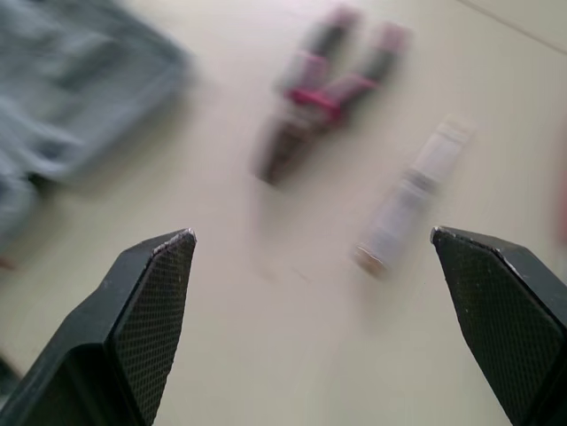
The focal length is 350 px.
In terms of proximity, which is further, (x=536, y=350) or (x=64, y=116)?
(x=64, y=116)

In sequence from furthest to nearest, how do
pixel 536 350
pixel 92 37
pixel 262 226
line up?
pixel 92 37
pixel 262 226
pixel 536 350

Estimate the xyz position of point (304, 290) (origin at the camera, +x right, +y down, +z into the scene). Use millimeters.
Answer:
(11, 44, 194)

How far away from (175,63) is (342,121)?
12.0cm

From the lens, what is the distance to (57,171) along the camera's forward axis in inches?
7.91

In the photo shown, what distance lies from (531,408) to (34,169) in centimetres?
24.5

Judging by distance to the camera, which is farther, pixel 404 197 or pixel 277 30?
pixel 277 30

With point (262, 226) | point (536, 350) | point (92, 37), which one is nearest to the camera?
point (536, 350)

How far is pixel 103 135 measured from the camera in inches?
8.30

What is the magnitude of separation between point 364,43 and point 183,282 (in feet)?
0.784

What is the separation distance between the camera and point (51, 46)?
0.248 meters

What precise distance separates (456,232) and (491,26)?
0.273m

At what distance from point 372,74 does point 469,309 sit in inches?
8.09

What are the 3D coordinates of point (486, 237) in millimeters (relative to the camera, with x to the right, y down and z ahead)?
(49, 6, 84)

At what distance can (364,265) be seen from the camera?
0.198 m

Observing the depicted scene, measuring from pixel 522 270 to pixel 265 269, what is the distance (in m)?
0.145

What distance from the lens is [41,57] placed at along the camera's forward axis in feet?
0.806

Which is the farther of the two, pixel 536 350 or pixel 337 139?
pixel 337 139

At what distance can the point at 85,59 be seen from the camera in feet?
0.783

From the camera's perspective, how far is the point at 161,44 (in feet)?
0.791

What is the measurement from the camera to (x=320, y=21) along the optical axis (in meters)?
0.268

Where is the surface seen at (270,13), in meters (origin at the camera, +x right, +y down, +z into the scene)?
(-0.011, -0.156, 0.273)

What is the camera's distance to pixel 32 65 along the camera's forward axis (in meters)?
0.244
